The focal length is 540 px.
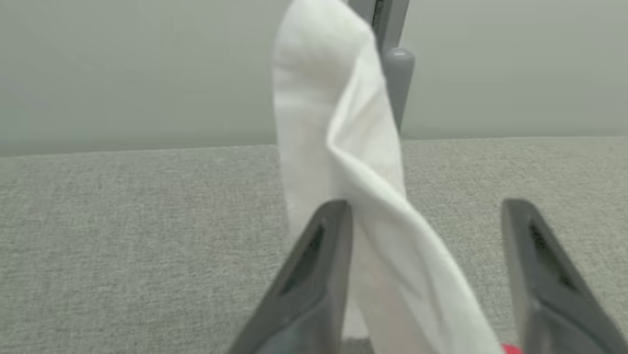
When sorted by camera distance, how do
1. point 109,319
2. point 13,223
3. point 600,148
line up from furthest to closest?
point 600,148 > point 13,223 > point 109,319

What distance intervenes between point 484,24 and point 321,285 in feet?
1.95

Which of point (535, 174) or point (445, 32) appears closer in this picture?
point (535, 174)

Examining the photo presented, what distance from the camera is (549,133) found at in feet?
2.50

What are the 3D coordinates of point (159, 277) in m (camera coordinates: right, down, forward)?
(-0.061, 0.041, 0.235)

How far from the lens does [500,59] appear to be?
0.65 m

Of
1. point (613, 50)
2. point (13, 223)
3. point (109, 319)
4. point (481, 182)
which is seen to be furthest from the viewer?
point (613, 50)

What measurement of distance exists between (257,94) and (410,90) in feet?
0.61

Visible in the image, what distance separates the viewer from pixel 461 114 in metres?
0.71

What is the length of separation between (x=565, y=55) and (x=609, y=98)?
5.12 inches

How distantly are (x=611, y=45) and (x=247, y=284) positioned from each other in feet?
2.07

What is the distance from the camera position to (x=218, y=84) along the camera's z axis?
24.83 inches

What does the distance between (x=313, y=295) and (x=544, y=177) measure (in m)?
0.26

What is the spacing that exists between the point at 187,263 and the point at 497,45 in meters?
0.52

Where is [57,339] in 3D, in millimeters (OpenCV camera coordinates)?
(-89, 58, 214)

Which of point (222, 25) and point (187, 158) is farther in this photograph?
point (222, 25)

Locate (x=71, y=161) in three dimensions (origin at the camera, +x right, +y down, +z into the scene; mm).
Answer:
(-116, -8, 295)

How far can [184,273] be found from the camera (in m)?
0.24

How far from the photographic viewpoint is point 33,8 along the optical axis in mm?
545

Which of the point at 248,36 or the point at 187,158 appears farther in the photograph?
the point at 248,36

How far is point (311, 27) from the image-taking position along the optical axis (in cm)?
11.1

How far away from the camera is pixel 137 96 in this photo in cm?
63.0

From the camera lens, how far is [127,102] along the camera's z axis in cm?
63.3
